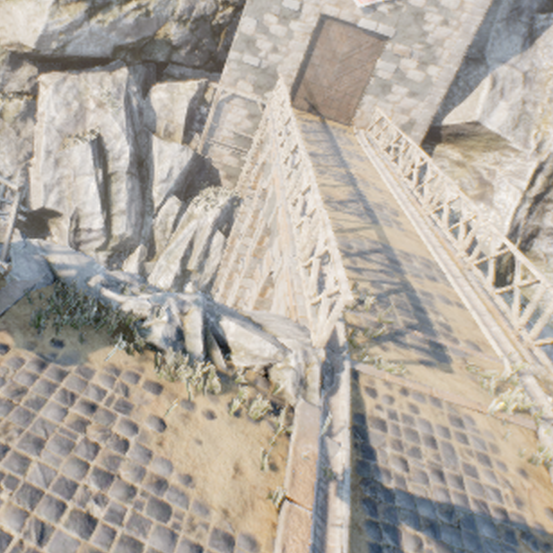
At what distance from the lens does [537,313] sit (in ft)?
80.0

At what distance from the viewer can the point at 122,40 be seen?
23.1 meters

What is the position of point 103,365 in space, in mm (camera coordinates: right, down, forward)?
(-2115, 1056, 6818)

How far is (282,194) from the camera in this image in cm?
1416

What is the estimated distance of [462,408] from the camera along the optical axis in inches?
365

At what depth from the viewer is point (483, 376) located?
33.1 feet

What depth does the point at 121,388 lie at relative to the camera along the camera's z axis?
663cm

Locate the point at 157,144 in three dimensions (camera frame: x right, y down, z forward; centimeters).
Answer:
(-531, -583, 2427)

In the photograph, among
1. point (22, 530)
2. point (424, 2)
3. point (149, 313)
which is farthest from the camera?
point (424, 2)

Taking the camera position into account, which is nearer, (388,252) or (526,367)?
(526,367)

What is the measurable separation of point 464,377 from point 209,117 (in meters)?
18.0

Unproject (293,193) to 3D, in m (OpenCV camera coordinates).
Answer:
(0.29, -1.94, 13.18)

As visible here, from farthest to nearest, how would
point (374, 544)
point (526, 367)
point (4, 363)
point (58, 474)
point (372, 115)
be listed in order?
point (372, 115) → point (526, 367) → point (374, 544) → point (4, 363) → point (58, 474)

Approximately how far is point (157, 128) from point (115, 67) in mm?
3285

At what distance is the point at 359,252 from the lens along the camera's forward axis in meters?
12.9

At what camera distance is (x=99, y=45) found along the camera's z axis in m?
22.8

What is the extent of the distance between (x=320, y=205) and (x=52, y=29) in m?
17.3

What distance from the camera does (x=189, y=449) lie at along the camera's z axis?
6.33 m

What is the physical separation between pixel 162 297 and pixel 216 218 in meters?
16.9

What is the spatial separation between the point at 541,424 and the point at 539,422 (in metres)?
0.03

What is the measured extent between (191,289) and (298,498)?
61.1 feet

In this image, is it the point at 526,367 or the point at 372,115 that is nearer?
the point at 526,367

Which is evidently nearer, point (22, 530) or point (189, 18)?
point (22, 530)
